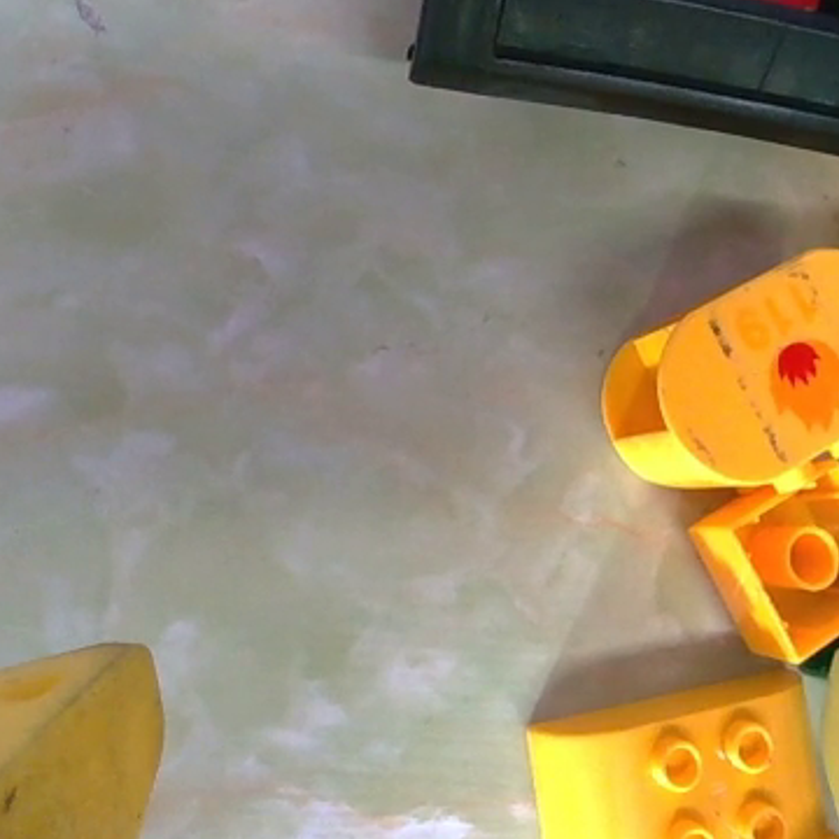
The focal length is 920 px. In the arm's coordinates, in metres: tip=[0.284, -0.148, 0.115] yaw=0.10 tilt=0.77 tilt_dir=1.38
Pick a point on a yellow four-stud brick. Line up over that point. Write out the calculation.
Yellow four-stud brick: at (672, 786)
Where the gripper would land: (361, 594)
Gap right in the image ≈ 0.059 m
Gap up in the image ≈ -0.035 m
Image right, in the arm's axes = (cos(yaw), sin(yaw)) = (cos(0.10), sin(0.10)) = (0.995, 0.100)
Image up, in the arm's axes = (-sin(yaw), cos(yaw)) = (-0.100, 0.995)
Move = gap right × image right + gap up × image up = 0.059 × (0.995, 0.100) + (-0.035) × (-0.100, 0.995) = (0.062, -0.029) m
New position = tip + move = (0.284, -0.148) + (0.062, -0.029) = (0.346, -0.177) m
Length of the move = √(0.062² + (-0.029)²) = 0.068 m
Lined up before the move (within 0.02 m)? 0.068 ≥ 0.02, so no
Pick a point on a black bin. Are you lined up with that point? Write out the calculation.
Black bin: at (714, 45)
Where the gripper would land: (361, 594)
Gap right in the image ≈ 0.063 m
Gap up in the image ≈ 0.112 m
Image right, in the arm's axes = (cos(yaw), sin(yaw)) = (cos(0.10), sin(0.10)) = (0.995, 0.100)
Image up, in the arm's axes = (-sin(yaw), cos(yaw)) = (-0.100, 0.995)
Move = gap right × image right + gap up × image up = 0.063 × (0.995, 0.100) + 0.112 × (-0.100, 0.995) = (0.051, 0.118) m
New position = tip + move = (0.284, -0.148) + (0.051, 0.118) = (0.335, -0.030) m
Length of the move = √(0.051² + 0.118²) = 0.129 m
Lined up (within 0.02 m)? 0.129 ≥ 0.02, so no
